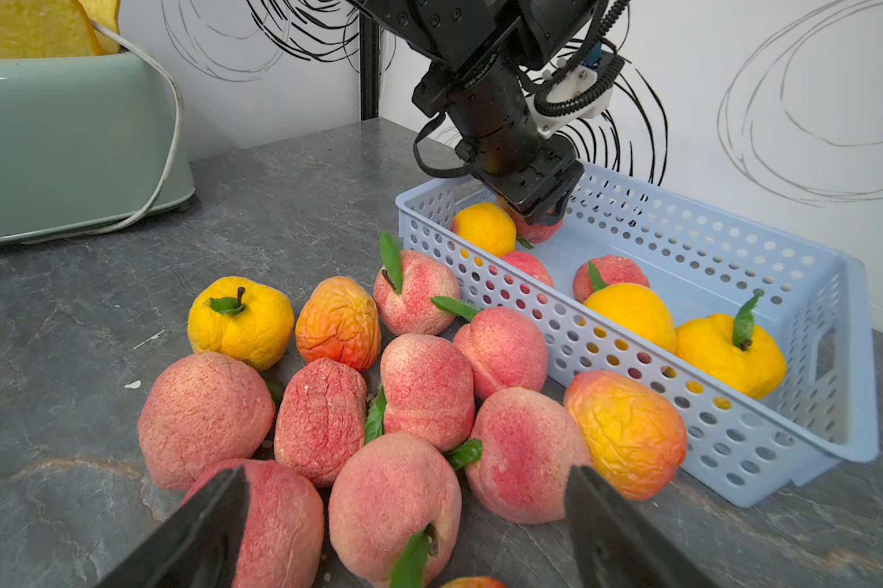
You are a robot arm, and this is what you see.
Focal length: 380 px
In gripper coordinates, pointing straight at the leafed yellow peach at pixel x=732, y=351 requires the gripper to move down.
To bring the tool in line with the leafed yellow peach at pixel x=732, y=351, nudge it right.
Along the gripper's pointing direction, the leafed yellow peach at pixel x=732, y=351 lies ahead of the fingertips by 16 cm.
